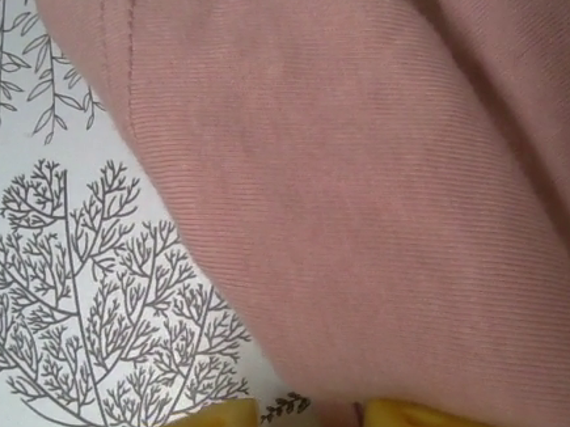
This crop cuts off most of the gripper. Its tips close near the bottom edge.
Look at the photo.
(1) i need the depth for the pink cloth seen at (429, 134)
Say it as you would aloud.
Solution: eight centimetres
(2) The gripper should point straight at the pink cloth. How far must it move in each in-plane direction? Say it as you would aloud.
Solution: two centimetres right, five centimetres up
